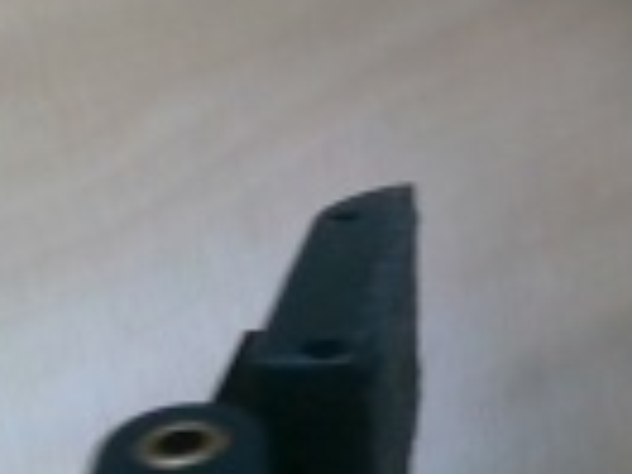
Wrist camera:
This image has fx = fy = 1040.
| far object the point at (141, 2) vs the point at (543, 275) | point at (141, 2) |
| the point at (371, 179) distance to camera (m) | 0.161 |
| depth at the point at (79, 222) (m) | 0.163 |
| camera range to the point at (126, 16) (m) | 0.187 |
